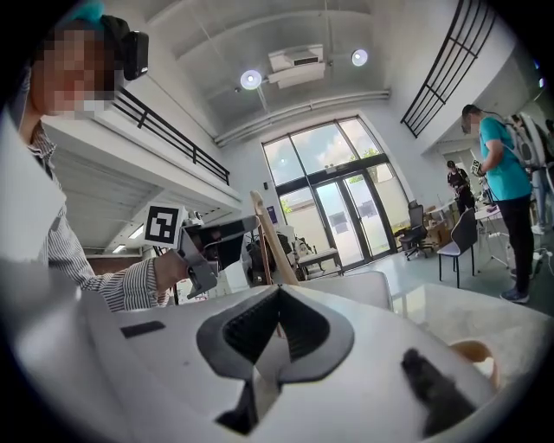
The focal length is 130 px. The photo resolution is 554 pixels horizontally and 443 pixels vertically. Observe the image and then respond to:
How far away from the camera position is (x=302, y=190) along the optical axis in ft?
11.958

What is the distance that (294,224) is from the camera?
3.569m

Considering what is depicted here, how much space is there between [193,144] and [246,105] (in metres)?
2.682

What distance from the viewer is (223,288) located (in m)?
2.939

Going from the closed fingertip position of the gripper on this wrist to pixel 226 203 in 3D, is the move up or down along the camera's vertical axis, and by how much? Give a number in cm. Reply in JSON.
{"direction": "up", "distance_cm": 47.1}

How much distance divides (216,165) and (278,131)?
2.280m

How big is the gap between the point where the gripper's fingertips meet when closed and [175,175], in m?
2.342

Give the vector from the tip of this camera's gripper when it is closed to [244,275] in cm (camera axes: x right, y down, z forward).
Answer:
(-80.2, 119.3, 269.6)

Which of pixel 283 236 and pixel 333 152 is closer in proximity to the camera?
pixel 283 236

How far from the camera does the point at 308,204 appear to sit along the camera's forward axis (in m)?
3.570

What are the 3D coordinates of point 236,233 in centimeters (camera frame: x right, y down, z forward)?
(-7.4, 2.0, 21.5)

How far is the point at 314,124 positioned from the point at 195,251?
16.853ft

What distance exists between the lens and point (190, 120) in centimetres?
260.5

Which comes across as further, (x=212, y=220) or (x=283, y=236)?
(x=212, y=220)

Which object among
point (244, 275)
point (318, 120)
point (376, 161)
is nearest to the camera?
point (244, 275)

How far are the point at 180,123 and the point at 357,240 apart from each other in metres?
5.397

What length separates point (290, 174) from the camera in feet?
12.376

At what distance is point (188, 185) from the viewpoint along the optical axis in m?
1.878

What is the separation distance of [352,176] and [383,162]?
1165 millimetres

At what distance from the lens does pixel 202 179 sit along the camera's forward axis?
2240 mm

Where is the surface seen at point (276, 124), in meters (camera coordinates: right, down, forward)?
(-0.111, -3.237, 3.757)

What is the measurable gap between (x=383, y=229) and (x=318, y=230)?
5.976ft

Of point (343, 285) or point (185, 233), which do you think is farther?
point (343, 285)

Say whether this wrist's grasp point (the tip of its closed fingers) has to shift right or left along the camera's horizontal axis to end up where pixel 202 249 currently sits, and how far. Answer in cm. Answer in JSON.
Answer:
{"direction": "left", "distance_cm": 12.1}

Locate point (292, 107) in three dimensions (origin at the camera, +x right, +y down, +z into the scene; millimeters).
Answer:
(377, -3508, 3268)

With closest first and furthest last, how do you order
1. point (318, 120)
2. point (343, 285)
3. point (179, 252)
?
point (179, 252)
point (343, 285)
point (318, 120)

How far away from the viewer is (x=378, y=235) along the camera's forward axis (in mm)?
3048
